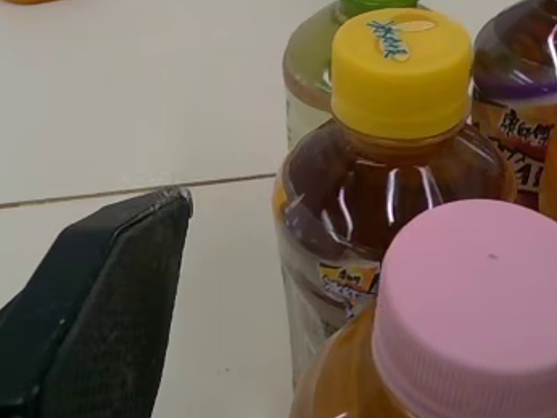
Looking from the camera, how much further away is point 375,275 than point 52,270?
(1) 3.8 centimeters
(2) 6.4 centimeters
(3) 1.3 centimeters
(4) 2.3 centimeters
(2) 6.4 centimeters
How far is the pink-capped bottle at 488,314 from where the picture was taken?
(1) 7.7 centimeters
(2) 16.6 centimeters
(1) 7.7 centimeters
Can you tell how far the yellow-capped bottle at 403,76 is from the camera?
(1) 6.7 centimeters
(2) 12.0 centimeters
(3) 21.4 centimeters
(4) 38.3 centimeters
(2) 12.0 centimeters
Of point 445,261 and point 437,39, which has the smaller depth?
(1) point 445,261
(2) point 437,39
(1) point 445,261
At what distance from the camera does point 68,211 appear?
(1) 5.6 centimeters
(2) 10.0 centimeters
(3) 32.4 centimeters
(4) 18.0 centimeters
(3) 32.4 centimeters
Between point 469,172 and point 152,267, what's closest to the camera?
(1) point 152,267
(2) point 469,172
(1) point 152,267
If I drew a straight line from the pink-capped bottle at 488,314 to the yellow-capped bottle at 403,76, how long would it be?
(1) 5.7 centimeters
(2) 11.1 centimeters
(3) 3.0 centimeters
(1) 5.7 centimeters
